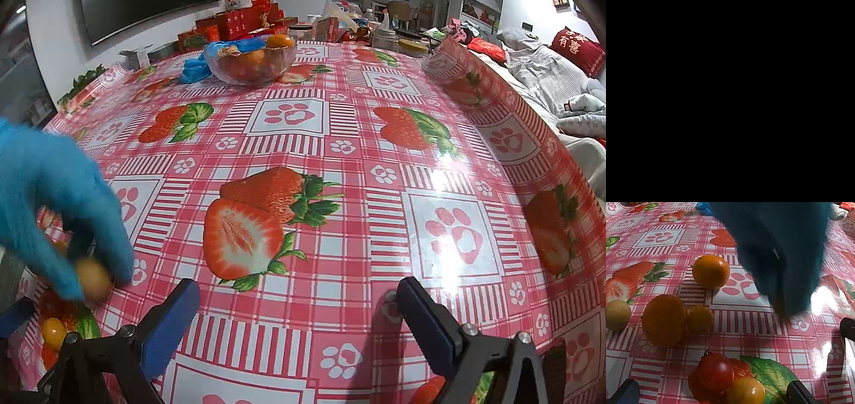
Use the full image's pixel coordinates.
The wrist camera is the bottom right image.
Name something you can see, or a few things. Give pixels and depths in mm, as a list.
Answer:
- red cherry tomato (715, 372): 97 mm
- pink strawberry-print tablecloth (682, 238): 258 mm
- tan round fruit (616, 314): 119 mm
- yellow cherry tomato (745, 395): 87 mm
- smaller orange fruit (699, 319): 129 mm
- large orange (664, 321): 106 mm

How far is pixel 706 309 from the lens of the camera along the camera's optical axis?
0.14m

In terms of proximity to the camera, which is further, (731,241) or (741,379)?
(731,241)

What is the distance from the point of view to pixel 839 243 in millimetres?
340

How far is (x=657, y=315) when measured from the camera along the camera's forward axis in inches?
4.14

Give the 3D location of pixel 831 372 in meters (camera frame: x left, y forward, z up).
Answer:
(-0.085, 0.120, -0.053)

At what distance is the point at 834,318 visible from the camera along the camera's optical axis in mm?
163

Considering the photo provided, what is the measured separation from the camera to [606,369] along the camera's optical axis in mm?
104

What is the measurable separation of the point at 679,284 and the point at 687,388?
109 millimetres

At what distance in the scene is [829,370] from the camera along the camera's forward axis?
0.398 ft

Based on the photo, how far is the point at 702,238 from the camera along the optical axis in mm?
259

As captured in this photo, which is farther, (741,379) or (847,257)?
(847,257)

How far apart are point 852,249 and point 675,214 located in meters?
0.42

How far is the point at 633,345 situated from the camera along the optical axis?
122 mm

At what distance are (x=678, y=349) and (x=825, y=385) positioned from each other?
11.9 cm

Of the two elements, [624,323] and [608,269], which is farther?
[608,269]

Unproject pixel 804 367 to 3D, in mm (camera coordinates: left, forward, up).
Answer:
(-59, 122, -48)

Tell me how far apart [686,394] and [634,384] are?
0.04 meters
